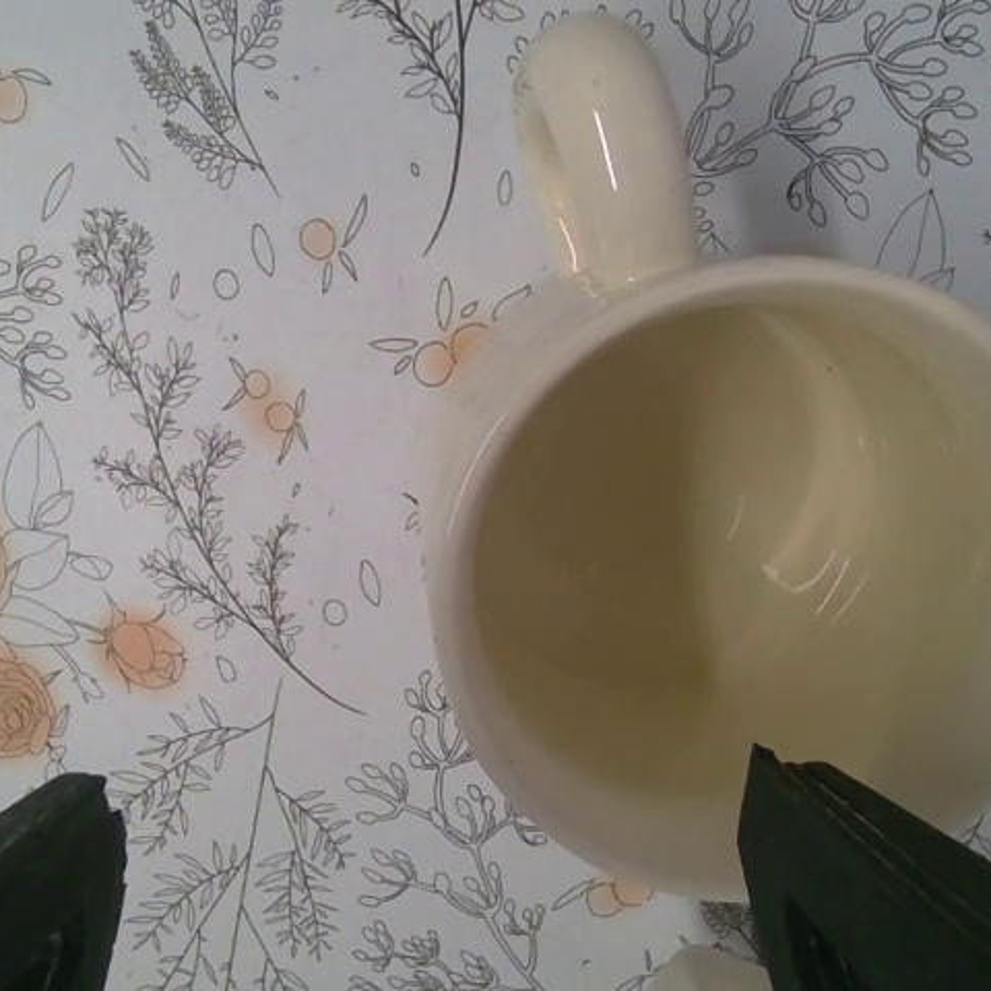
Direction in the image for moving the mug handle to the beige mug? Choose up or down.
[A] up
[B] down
B

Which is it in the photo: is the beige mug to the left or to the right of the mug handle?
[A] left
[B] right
B

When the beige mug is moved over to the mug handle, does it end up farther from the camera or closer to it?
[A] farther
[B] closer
B

